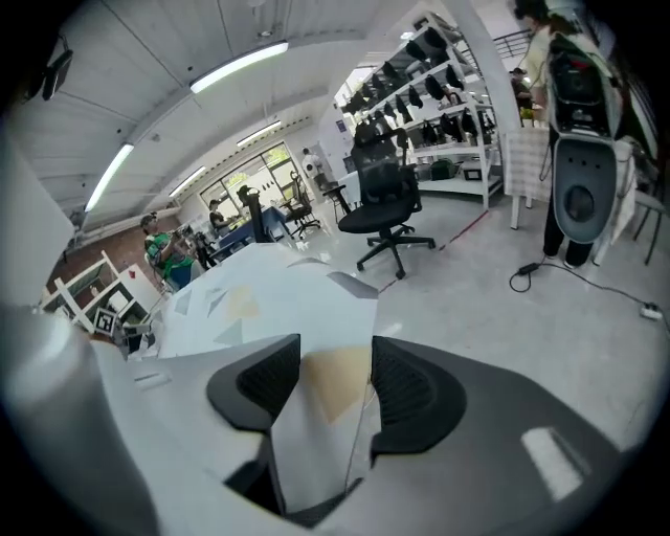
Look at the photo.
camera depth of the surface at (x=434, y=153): 143.1 cm
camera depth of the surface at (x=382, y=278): 117.7 cm
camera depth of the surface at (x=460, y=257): 97.8 cm
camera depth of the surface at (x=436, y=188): 173.5 cm
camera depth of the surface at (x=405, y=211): 86.1 cm
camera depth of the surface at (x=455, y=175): 174.6 cm
